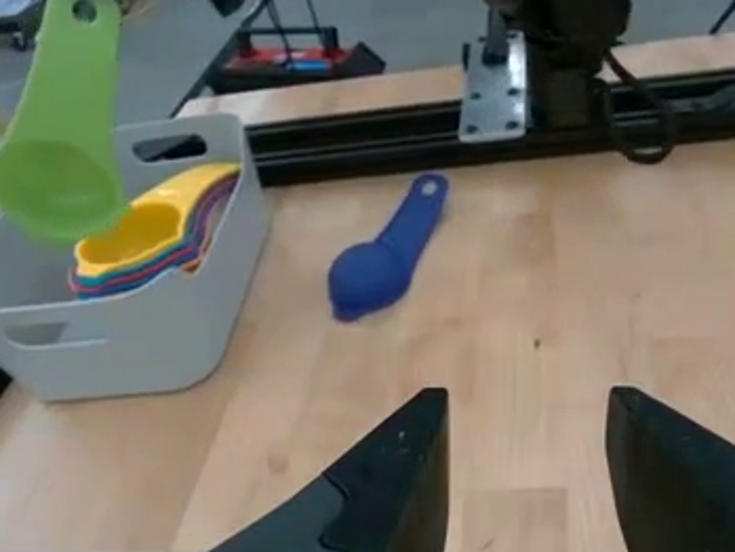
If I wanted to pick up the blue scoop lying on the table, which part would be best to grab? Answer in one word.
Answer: Handle
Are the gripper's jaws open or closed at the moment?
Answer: The gripper is open.
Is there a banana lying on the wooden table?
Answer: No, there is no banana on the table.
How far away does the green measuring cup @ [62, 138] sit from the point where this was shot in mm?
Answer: 353
